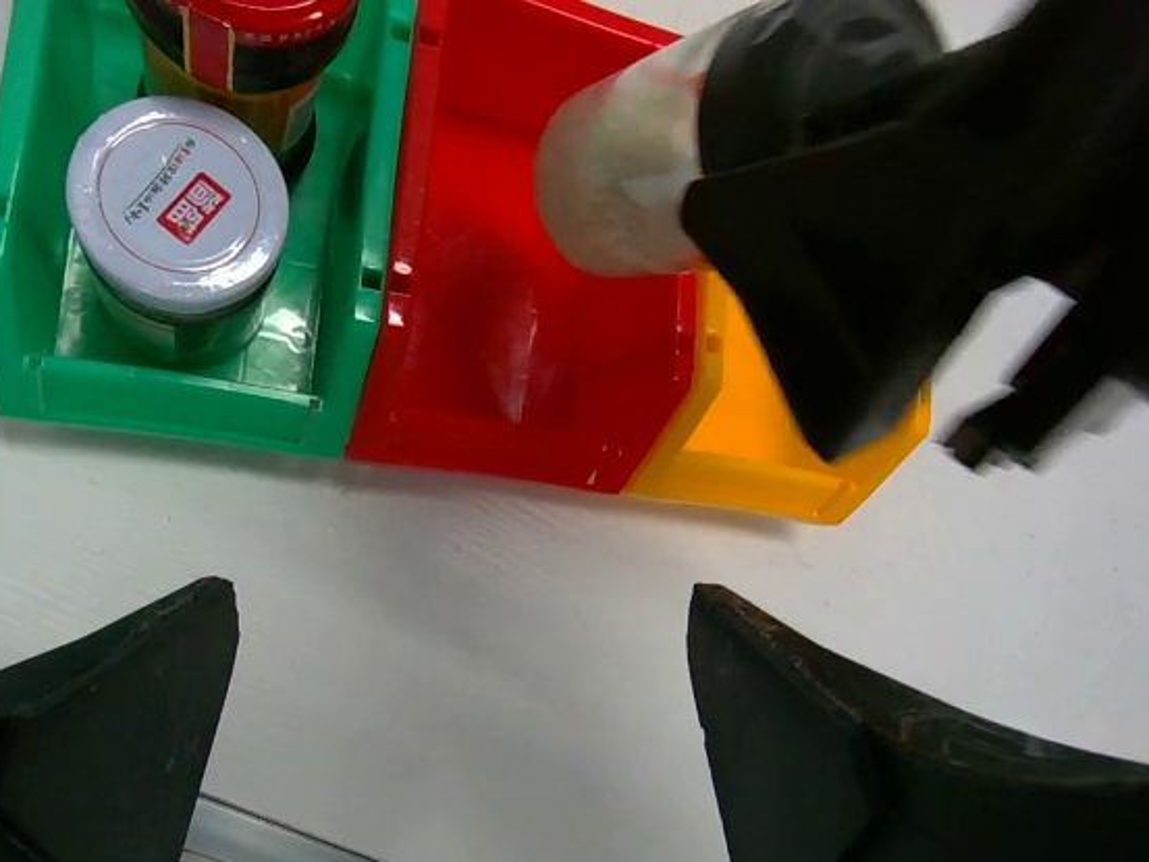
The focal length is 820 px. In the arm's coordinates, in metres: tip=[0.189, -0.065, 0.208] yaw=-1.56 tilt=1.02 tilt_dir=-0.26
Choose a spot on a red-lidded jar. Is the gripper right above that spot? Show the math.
Red-lidded jar: at (250, 57)
Going straight down, the gripper lands at: (288, 581)
Error right in the image ≈ -0.032 m
Error up in the image ≈ 0.141 m
Image right, in the arm's axes = (cos(yaw), sin(yaw)) = (cos(-1.56), sin(-1.56)) = (0.011, -1.000)
Image up, in the arm's axes = (-sin(yaw), cos(yaw)) = (1.000, 0.011)
Move = error right × image right + error up × image up = -0.032 × (0.011, -1.000) + 0.141 × (1.000, 0.011) = (0.141, 0.034) m
Goal = tip + move = (0.189, -0.065) + (0.141, 0.034) = (0.330, -0.031) m
Length of the move = √(0.141² + 0.034²) = 0.145 m
Lined up (within 0.02 m)? 0.145 ≥ 0.02, so no
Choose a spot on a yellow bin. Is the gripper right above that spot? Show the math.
Yellow bin: at (778, 478)
Going straight down, the gripper lands at: (288, 581)
Error right in the image ≈ 0.203 m
Error up in the image ≈ 0.045 m
Image right, in the arm's axes = (cos(yaw), sin(yaw)) = (cos(-1.56), sin(-1.56)) = (0.011, -1.000)
Image up, in the arm's axes = (-sin(yaw), cos(yaw)) = (1.000, 0.011)
Move = error right × image right + error up × image up = 0.203 × (0.011, -1.000) + 0.045 × (1.000, 0.011) = (0.047, -0.203) m
Goal = tip + move = (0.189, -0.065) + (0.047, -0.203) = (0.236, -0.268) m
Length of the move = √(0.047² + (-0.203)²) = 0.208 m
Lined up (within 0.02 m)? 0.208 ≥ 0.02, so no
